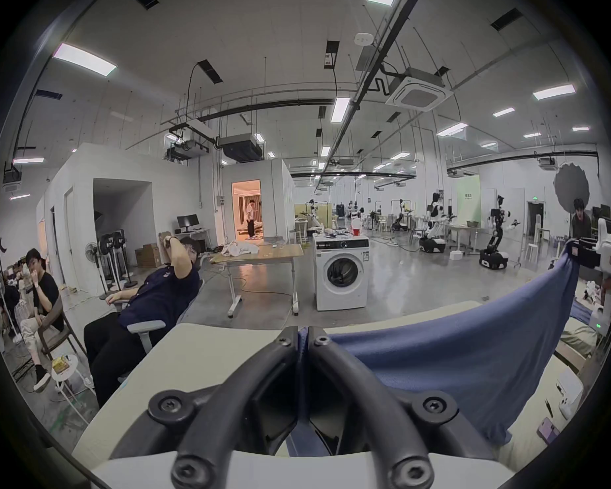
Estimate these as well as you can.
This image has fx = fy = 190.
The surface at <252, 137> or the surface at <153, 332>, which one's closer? the surface at <153, 332>
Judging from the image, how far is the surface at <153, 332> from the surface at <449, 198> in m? about 8.41 m
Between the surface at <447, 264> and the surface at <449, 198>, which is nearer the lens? the surface at <447, 264>
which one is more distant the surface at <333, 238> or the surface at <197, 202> the surface at <197, 202>
